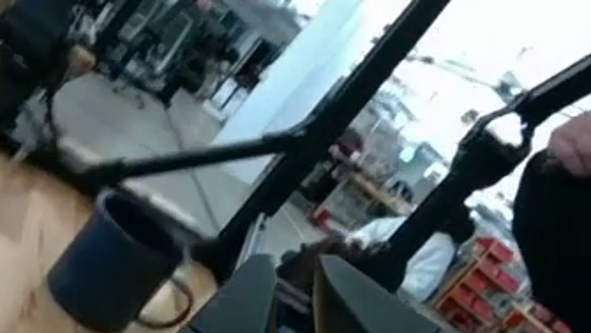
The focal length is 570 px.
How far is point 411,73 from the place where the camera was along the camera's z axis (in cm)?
452.5

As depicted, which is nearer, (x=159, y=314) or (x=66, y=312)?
(x=66, y=312)

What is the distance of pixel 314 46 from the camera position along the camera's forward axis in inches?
179.52

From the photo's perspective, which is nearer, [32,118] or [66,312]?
[66,312]

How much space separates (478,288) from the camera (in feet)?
16.065

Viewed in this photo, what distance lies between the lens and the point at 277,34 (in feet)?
14.998

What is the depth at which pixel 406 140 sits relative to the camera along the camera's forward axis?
15.013 ft

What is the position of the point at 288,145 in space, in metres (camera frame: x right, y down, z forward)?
(-0.011, -0.029, 0.801)

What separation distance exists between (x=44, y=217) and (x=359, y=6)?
4.220 m

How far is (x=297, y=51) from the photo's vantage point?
455.5 cm

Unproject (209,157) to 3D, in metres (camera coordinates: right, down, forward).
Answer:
(-0.119, -0.012, 0.775)

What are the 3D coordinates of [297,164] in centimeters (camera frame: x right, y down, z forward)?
(0.1, -0.2, 80.9)

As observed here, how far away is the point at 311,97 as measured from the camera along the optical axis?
4.612 metres

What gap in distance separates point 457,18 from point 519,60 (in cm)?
55.4

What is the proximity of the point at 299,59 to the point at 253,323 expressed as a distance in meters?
4.574

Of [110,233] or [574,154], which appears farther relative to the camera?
[574,154]

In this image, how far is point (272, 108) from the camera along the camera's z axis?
15.098 feet

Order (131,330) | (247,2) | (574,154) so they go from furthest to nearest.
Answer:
1. (247,2)
2. (574,154)
3. (131,330)

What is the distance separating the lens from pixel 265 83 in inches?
180.34

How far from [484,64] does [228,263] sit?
13.420 feet

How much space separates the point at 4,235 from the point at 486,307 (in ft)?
16.049

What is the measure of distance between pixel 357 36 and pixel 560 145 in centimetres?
409.8

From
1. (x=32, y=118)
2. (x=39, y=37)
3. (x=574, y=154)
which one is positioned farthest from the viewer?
(x=32, y=118)
